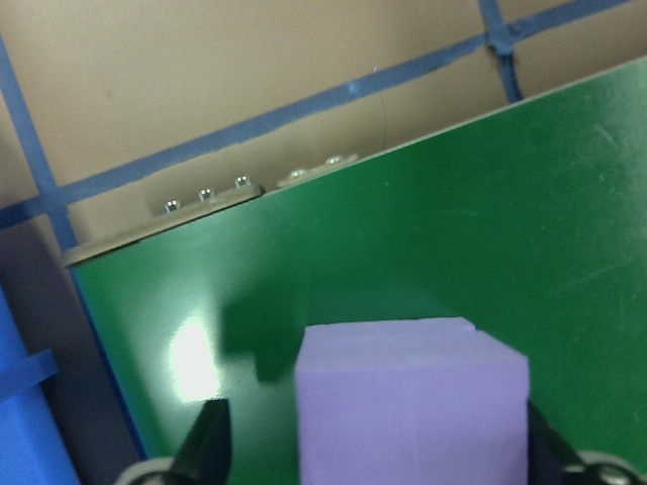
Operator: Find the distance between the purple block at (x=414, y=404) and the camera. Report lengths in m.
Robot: 0.123 meters
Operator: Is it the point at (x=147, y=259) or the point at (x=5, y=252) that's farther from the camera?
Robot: the point at (x=5, y=252)
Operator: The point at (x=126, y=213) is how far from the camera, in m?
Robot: 0.241 meters
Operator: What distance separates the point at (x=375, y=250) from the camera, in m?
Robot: 0.171 meters
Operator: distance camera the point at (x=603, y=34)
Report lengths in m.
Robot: 0.233 meters
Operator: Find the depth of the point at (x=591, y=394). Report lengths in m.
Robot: 0.173 meters
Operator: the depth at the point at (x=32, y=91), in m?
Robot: 0.237 meters
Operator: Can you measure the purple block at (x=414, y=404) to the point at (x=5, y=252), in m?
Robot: 0.229 meters
